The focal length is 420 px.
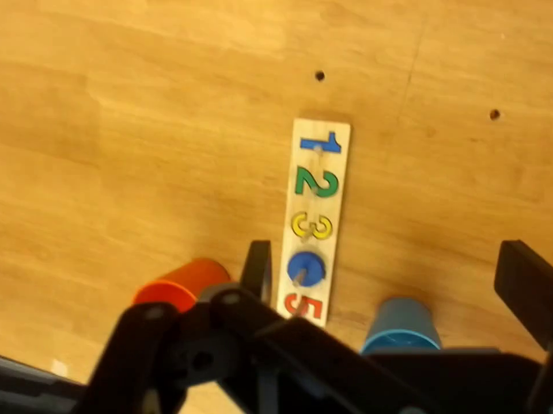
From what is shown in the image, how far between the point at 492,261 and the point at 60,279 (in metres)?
0.494

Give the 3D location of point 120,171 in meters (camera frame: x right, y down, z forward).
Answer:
(-0.168, -0.039, 0.474)

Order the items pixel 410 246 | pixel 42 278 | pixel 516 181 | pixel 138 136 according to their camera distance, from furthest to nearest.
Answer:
pixel 42 278 → pixel 138 136 → pixel 410 246 → pixel 516 181

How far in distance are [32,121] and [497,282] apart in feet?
1.646

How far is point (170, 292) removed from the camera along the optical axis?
1.401 feet

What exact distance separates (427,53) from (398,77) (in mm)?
30

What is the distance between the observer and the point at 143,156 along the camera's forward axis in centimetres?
46.1

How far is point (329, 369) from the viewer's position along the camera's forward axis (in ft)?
0.262

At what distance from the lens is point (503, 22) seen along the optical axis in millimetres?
332

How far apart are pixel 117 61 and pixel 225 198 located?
175 mm

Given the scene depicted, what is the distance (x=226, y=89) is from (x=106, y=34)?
136 millimetres

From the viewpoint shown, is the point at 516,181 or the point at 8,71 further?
the point at 8,71

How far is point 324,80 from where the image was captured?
38.6 cm

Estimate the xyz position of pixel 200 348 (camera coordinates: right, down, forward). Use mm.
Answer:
(-19, 37, 111)

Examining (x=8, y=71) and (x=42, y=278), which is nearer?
(x=8, y=71)

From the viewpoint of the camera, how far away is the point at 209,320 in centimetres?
11.2

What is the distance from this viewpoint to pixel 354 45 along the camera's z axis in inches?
14.59

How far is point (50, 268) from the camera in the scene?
54.1 centimetres

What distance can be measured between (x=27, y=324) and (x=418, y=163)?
0.531 m

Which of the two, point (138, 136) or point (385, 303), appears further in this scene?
point (138, 136)

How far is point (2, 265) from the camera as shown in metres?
0.563

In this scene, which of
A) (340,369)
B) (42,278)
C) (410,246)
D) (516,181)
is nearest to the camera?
(340,369)

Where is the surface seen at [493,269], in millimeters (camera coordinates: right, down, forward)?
(204, 60, 382)
